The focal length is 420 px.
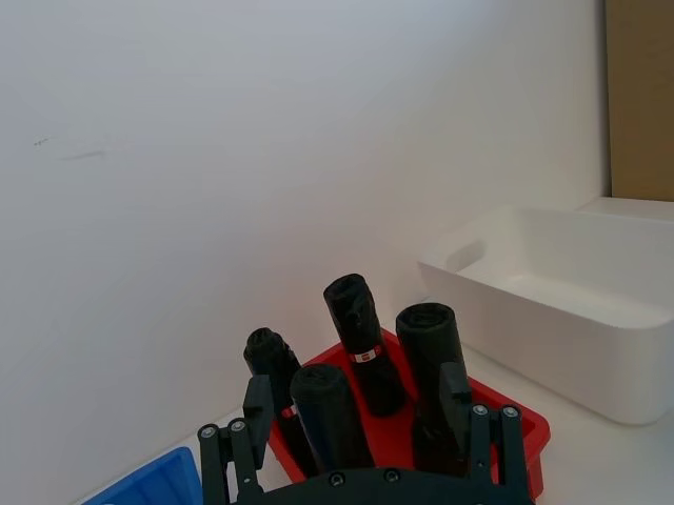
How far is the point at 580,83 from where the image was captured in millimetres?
747

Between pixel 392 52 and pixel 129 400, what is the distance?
544 millimetres

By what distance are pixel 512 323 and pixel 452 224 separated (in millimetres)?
268

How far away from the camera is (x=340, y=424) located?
0.281 meters

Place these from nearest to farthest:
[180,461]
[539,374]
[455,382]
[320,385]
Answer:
[455,382] < [320,385] < [180,461] < [539,374]

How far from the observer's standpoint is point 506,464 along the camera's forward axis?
14.0 centimetres

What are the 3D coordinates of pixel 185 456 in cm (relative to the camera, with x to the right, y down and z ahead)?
(-14.2, 19.5, 38.3)

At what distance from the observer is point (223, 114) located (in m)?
0.469

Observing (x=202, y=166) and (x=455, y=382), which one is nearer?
(x=455, y=382)

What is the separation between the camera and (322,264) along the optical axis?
56.2 cm

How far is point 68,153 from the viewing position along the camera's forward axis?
1.327 ft

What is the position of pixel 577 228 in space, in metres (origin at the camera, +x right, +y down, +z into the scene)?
(0.302, -0.023, 0.522)

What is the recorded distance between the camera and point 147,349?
0.470 metres

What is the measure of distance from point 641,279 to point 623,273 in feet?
0.064

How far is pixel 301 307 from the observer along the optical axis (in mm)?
558

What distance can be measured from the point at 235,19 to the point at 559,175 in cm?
62.0

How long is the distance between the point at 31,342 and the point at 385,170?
461mm

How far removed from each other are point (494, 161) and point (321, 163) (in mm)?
315

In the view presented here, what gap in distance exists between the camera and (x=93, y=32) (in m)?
0.398

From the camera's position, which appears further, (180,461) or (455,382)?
(180,461)

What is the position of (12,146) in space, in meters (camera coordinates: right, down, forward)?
(-0.304, -0.093, 0.383)

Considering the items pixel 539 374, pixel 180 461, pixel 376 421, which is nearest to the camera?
pixel 180 461

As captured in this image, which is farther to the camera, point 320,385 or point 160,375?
point 160,375
